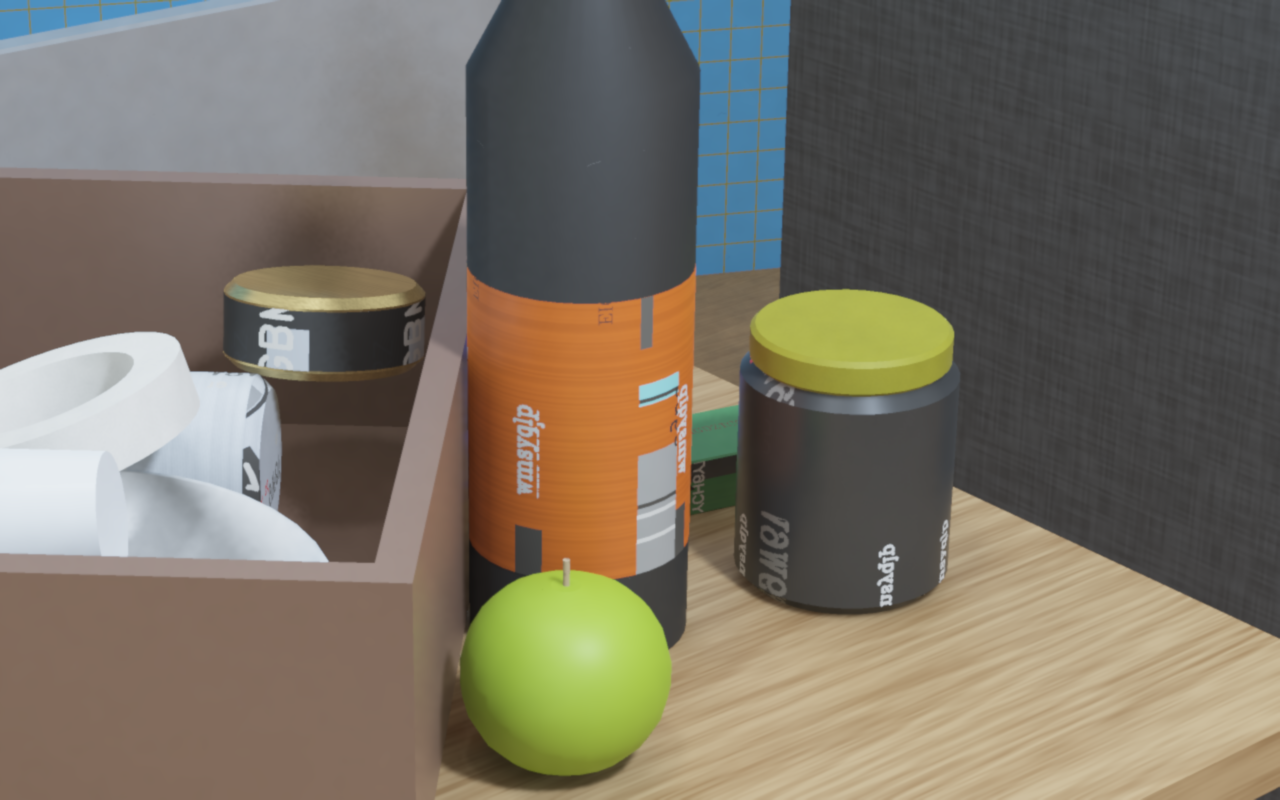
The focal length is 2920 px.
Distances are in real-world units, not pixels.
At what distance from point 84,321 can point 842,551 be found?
1.258 feet

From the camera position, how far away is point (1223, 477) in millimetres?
1628

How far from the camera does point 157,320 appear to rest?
133.4 cm

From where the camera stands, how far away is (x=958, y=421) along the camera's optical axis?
1784mm

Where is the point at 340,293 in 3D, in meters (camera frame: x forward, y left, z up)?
(1.215, 0.124, 0.044)

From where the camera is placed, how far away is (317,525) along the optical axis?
125.5 centimetres

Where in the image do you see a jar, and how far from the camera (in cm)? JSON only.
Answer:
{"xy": [846, 451], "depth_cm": 115.8}

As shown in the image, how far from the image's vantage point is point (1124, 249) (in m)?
1.643

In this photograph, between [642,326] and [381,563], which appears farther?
[642,326]

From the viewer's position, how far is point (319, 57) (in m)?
3.350

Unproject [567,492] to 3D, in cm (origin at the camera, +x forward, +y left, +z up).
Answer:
(111.4, 2.8, -3.5)

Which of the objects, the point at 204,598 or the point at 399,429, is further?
the point at 399,429

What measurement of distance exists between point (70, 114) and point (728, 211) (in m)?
1.014

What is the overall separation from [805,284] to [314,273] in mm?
653

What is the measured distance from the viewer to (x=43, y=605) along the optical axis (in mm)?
957

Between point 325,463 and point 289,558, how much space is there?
0.195m

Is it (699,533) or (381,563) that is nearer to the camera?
(381,563)

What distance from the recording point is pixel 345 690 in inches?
38.04
